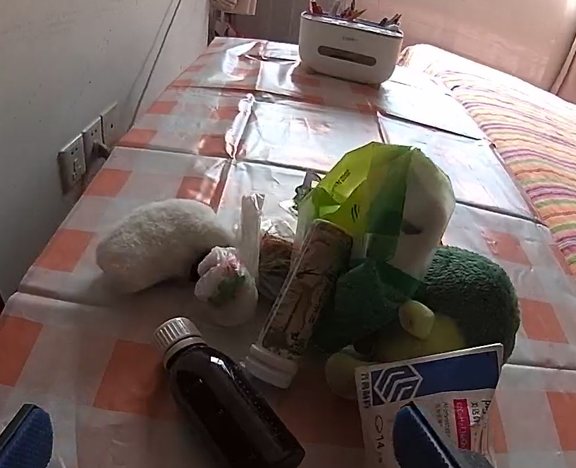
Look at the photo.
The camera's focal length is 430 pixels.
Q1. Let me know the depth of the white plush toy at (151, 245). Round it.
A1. 29 cm

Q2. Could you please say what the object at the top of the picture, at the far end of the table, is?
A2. It is a white container with pens or similar items sticking out of the top.

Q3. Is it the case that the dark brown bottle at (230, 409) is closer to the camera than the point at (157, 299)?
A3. yes

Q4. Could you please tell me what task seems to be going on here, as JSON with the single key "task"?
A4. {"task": "picking up assorted objects from a table"}

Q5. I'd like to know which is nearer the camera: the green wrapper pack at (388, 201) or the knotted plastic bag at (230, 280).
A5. the green wrapper pack

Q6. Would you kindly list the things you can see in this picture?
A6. I can see a dark bottle, a fluffy white object, a small knotted bag, a brown tube with a pale cap, a shiny green wrapper, a dark green bumpy object, a printed packet and a white container on a checked surface.

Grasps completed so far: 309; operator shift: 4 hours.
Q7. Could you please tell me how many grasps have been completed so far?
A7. 309 grasps

